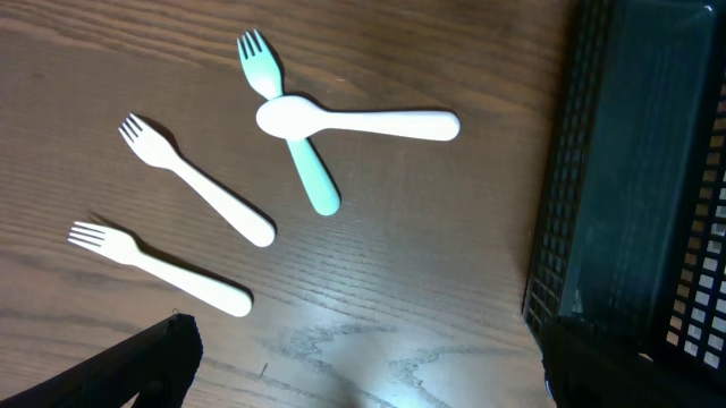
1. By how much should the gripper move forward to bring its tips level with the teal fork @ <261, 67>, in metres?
It's 0.235 metres.
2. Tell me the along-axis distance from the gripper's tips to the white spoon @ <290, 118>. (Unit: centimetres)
22.0 centimetres ahead.
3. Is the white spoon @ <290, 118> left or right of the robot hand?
left
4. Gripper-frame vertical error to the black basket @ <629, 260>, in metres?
You'd move 0.092 metres down.
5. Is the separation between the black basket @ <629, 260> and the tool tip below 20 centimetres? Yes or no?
no
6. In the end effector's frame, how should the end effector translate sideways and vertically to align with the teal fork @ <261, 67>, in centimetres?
It's 8.2 centimetres left and 4.2 centimetres up in the gripper's frame.
